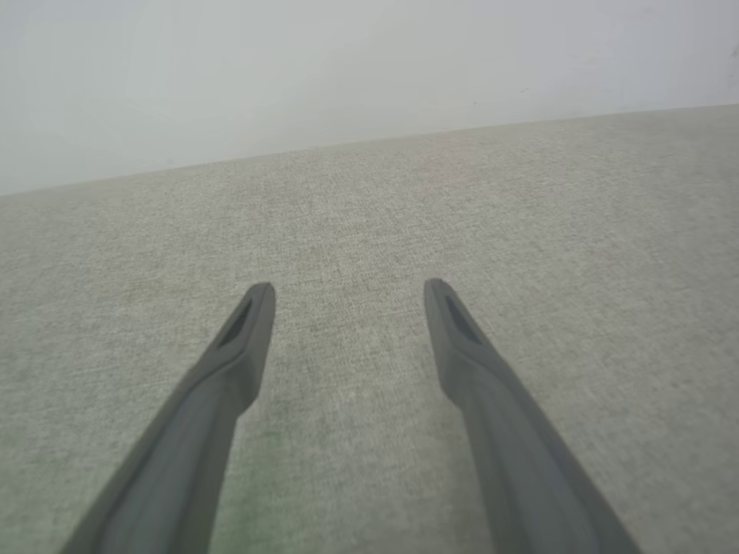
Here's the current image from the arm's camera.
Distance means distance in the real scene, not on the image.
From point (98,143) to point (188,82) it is 13.4 cm.
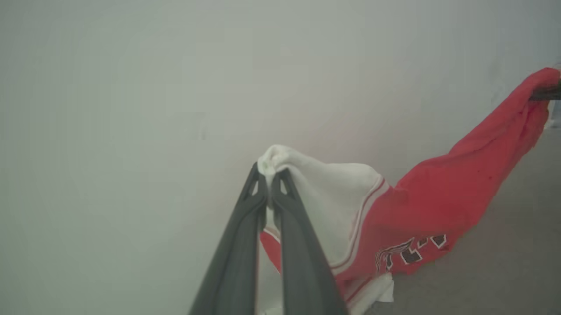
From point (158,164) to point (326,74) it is 29.7 cm.
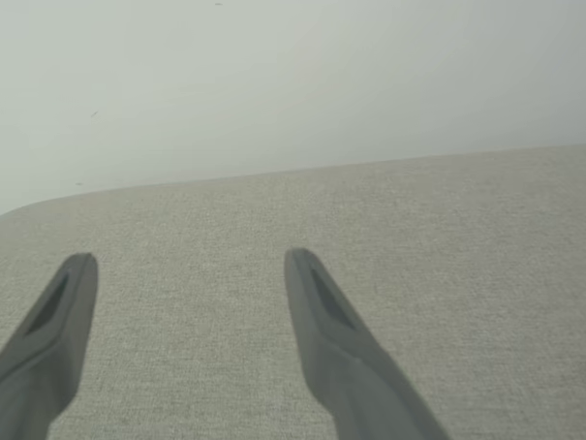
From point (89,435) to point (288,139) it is 52.4 cm.
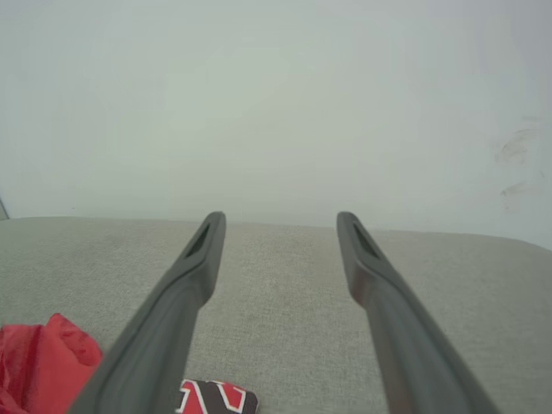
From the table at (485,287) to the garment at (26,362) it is 45.7 cm.
